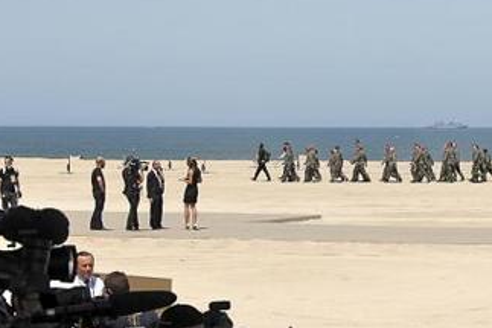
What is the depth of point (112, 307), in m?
4.125
